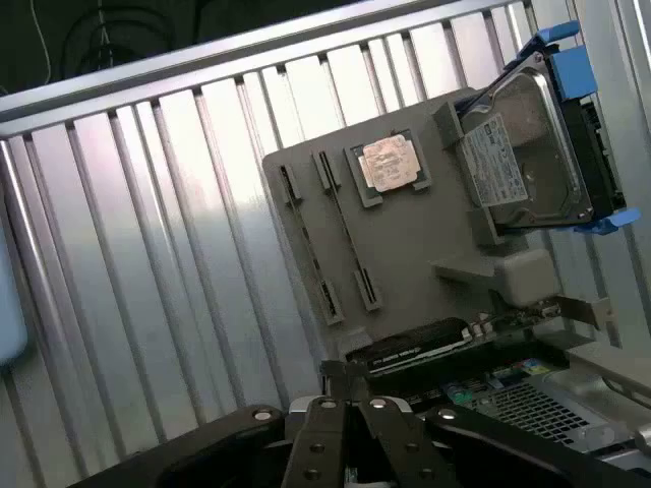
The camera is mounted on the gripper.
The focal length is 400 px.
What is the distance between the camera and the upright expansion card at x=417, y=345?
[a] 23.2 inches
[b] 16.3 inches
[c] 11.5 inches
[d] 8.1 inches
[c] 11.5 inches
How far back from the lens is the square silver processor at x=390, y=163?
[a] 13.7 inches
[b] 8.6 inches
[a] 13.7 inches
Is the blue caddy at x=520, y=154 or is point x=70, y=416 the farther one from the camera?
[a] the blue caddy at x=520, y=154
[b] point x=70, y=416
[b] point x=70, y=416
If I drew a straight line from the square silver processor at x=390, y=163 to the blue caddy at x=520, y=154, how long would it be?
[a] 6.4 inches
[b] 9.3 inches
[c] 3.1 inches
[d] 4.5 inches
[d] 4.5 inches
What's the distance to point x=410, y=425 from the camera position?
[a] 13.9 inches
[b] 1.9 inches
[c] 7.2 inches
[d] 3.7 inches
[d] 3.7 inches
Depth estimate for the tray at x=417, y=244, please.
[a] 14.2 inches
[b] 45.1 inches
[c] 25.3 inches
[a] 14.2 inches
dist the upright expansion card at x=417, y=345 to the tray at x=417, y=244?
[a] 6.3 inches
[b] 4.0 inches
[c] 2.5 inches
[b] 4.0 inches
